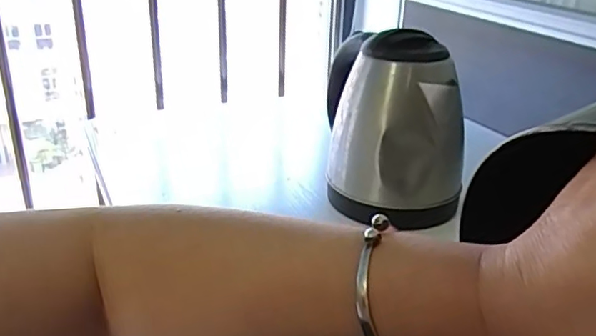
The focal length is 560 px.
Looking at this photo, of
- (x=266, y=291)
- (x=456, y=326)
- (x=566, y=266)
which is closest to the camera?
(x=566, y=266)

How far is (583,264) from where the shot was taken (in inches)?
7.79

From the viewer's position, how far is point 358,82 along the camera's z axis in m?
0.605

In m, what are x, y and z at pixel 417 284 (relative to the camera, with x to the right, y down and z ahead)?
(0.051, 0.050, 0.242)

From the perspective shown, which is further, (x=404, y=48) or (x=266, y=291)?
(x=404, y=48)

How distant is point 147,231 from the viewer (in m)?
0.280

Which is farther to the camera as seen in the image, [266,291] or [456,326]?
[266,291]

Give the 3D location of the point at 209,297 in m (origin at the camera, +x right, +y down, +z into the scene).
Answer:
(-0.043, 0.062, 0.271)

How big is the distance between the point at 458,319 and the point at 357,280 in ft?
0.154

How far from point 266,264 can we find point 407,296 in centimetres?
6.6

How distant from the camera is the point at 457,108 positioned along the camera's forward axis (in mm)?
571

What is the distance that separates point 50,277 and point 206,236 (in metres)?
0.075

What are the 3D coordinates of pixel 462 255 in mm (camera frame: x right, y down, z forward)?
(70, 37, 241)

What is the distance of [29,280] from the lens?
263 mm

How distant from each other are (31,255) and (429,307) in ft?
0.602

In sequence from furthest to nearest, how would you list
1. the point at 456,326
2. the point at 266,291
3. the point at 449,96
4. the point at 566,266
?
the point at 449,96, the point at 266,291, the point at 456,326, the point at 566,266

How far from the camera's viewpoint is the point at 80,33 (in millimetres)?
1148

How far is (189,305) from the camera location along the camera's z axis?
274mm

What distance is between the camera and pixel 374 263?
0.831 ft

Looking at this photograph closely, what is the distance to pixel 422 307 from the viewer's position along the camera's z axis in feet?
0.783

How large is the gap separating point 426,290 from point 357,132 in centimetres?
37.3

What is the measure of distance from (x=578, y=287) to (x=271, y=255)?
12.9 centimetres

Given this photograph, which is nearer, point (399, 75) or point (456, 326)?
point (456, 326)
